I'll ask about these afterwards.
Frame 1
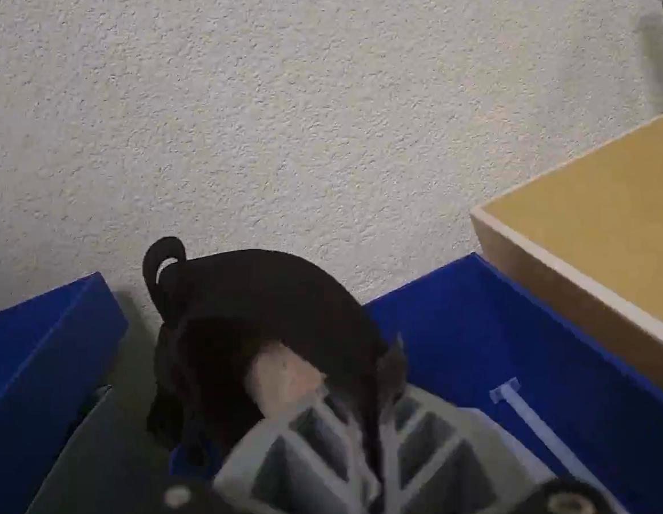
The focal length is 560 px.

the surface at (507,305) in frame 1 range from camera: 0.249 m
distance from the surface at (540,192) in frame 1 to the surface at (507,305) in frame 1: 0.065 m
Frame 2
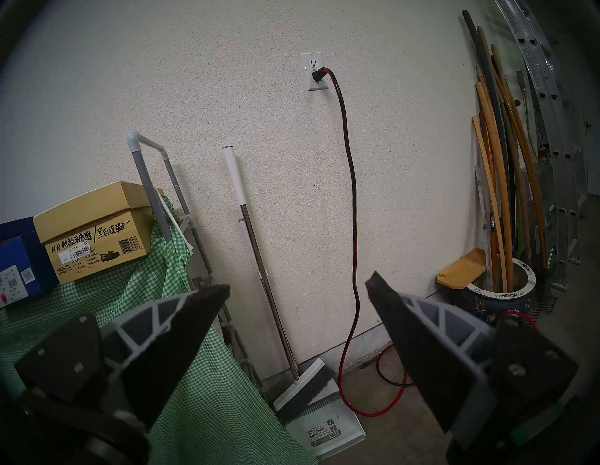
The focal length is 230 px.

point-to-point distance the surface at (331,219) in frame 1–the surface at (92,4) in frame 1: 0.175 m
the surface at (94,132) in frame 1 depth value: 0.300 m
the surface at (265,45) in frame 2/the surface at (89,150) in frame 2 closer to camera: the surface at (89,150) in frame 2
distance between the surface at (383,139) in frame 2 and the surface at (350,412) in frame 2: 1.103 m
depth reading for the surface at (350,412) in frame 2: 0.866 m
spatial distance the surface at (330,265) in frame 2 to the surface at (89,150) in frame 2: 0.798 m
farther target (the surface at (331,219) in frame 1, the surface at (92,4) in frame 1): the surface at (331,219) in frame 1
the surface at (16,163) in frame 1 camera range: 0.299 m
